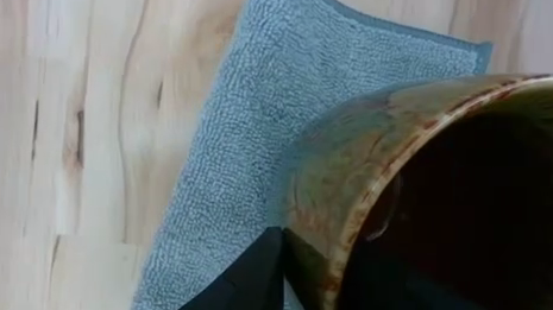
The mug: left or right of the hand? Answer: right
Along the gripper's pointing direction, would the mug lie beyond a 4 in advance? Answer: no
